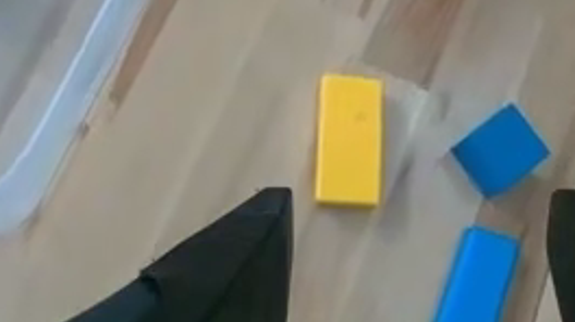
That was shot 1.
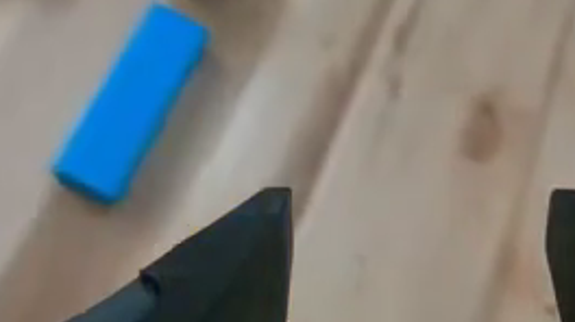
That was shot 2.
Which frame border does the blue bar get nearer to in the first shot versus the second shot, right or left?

right

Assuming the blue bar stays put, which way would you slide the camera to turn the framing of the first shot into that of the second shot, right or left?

right

